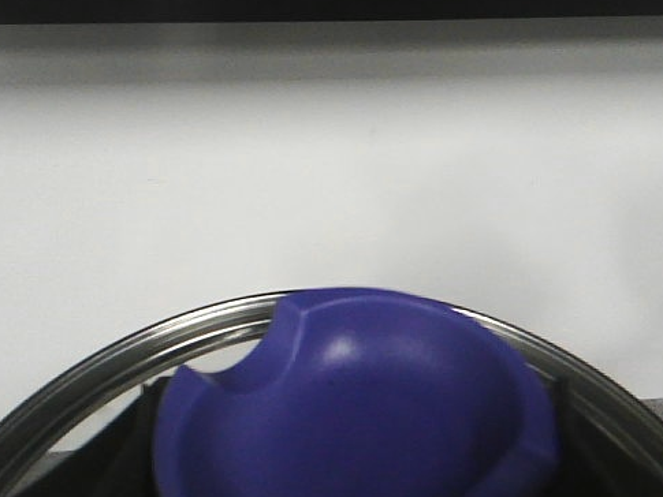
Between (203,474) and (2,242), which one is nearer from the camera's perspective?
(203,474)

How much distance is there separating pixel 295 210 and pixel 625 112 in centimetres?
21.1

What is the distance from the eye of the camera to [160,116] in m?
0.381

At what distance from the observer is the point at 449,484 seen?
0.108 meters

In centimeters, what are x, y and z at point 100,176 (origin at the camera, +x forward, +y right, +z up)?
(39.4, -13.3, 4.1)

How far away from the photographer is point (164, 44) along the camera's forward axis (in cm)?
36.4

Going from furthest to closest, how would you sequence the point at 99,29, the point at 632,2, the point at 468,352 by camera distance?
the point at 99,29 > the point at 632,2 > the point at 468,352

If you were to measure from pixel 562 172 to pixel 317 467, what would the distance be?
355 millimetres

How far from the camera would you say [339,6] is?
0.300 meters

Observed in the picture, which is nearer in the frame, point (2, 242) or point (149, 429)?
point (149, 429)

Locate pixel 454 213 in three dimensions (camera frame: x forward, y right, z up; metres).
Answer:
(0.429, 0.079, 0.022)

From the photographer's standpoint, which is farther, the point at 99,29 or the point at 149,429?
the point at 99,29

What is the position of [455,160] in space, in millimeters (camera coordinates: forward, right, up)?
(412, 77, 54)

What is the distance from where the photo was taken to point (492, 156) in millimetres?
413

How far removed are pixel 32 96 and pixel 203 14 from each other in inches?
5.04

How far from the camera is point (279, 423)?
0.112m

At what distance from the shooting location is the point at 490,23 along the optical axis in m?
0.376

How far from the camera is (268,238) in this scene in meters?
0.425

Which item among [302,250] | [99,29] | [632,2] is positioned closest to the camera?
[632,2]

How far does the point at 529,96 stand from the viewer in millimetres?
397

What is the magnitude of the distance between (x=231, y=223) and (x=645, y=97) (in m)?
0.264

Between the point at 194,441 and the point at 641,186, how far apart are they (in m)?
0.404

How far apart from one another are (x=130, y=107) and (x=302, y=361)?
0.969 feet
